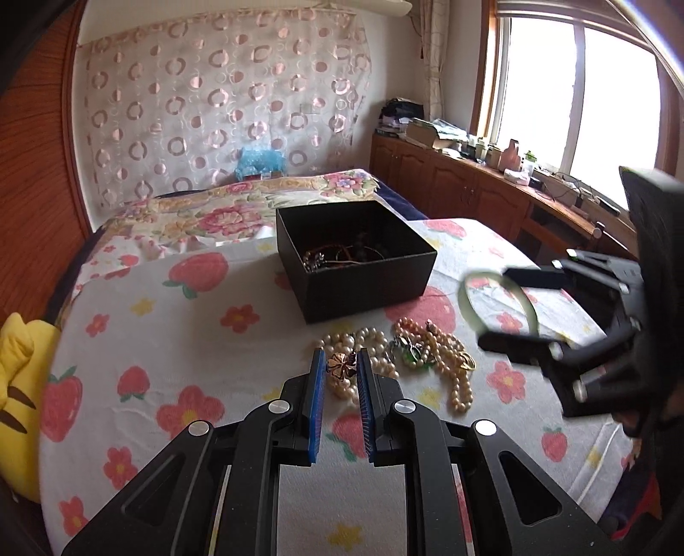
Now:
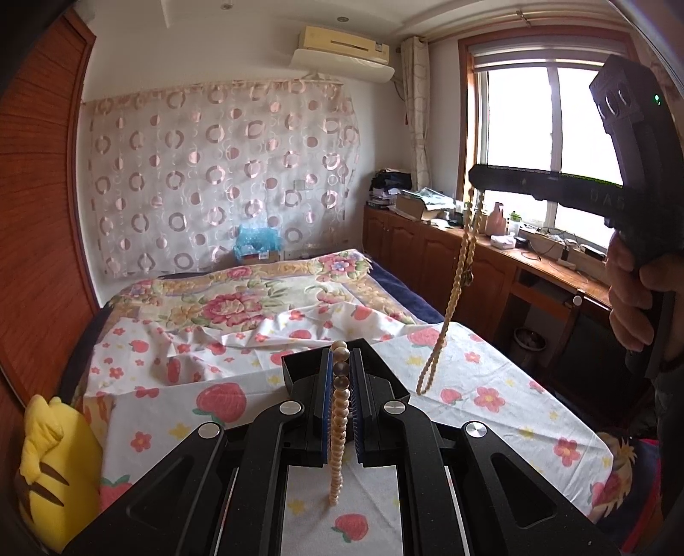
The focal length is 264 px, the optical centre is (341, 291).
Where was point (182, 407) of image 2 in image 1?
[151, 280]
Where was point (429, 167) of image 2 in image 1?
[443, 100]
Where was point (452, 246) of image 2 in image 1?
[463, 176]
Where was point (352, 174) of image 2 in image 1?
[362, 100]
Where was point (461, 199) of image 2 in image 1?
[474, 134]
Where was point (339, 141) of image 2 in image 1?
[350, 67]
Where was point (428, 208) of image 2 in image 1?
[441, 136]
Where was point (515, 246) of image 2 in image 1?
[529, 184]
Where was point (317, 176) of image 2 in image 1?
[325, 100]
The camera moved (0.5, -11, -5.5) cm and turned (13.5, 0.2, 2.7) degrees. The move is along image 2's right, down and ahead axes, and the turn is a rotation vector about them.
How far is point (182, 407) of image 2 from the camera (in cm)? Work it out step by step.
In image 1: (151, 280)
Lens distortion: too large to triangulate
Estimated depth ≈ 30.2 cm
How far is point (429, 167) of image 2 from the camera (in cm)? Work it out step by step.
In image 1: (443, 100)
Lens distortion: too large to triangulate
Estimated depth ≈ 200.3 cm
